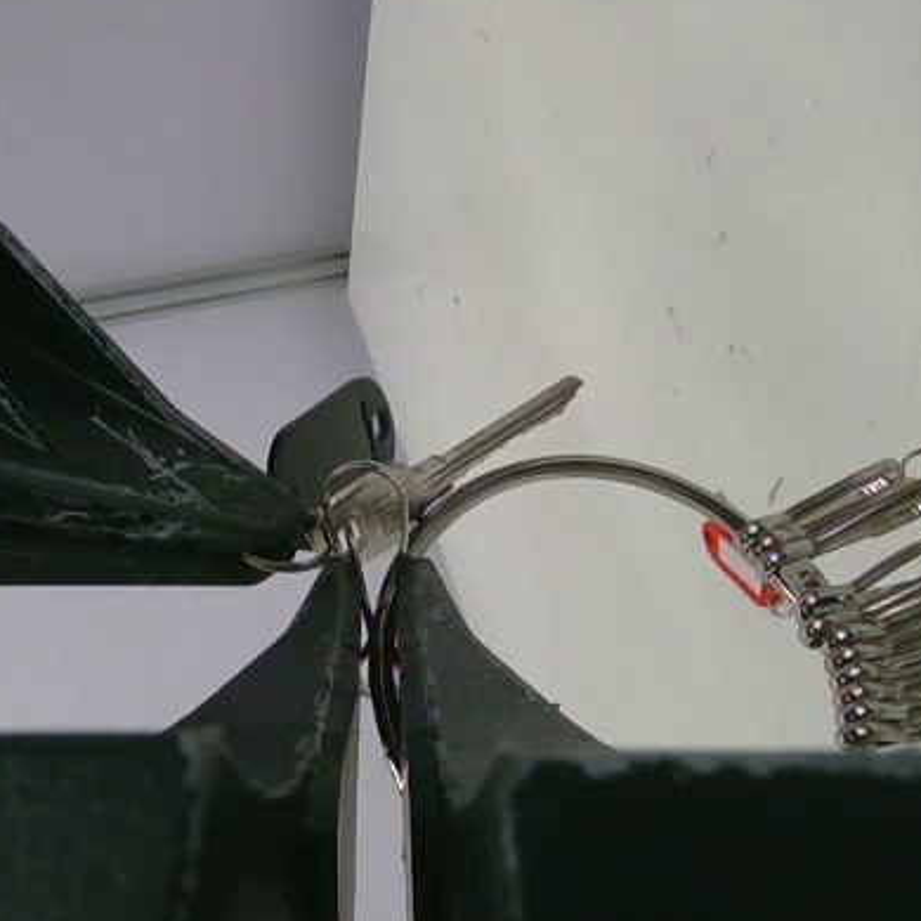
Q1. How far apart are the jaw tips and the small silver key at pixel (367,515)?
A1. about 0.013 m

